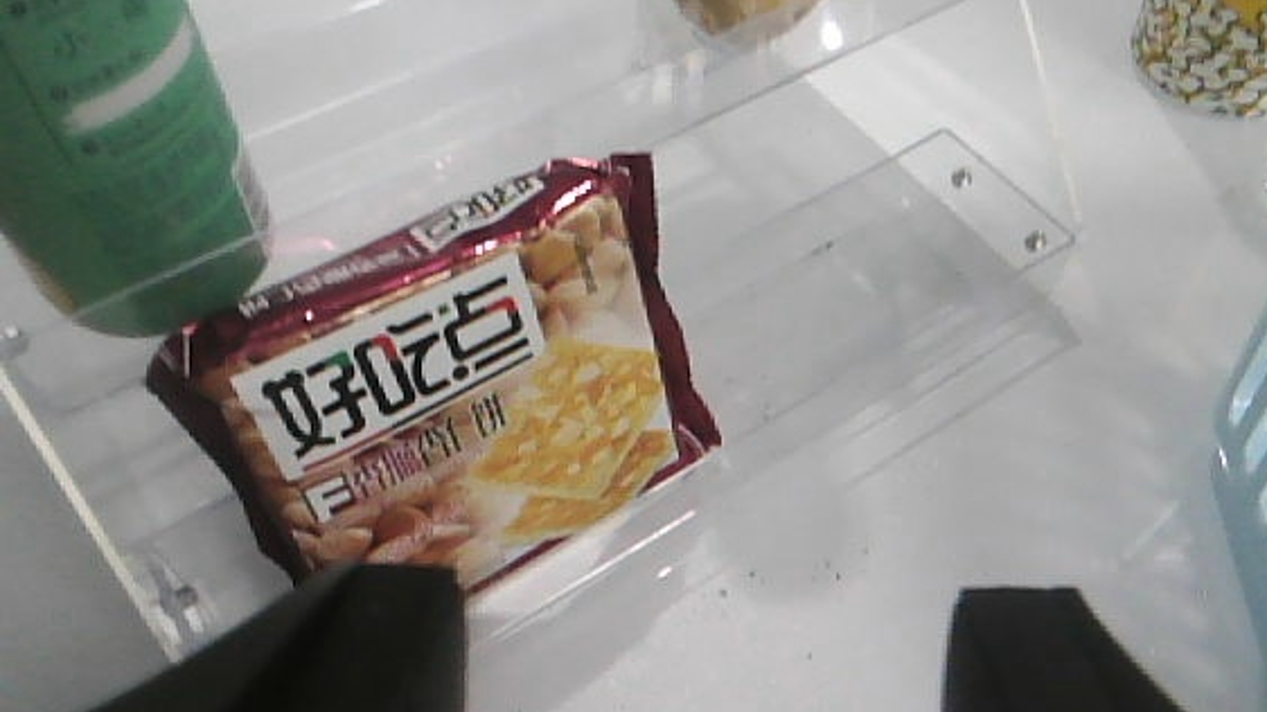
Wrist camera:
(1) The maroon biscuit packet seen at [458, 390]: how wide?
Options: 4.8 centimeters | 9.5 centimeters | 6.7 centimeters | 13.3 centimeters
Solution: 13.3 centimeters
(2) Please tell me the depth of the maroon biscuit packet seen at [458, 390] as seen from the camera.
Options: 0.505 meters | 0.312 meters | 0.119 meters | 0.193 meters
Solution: 0.312 meters
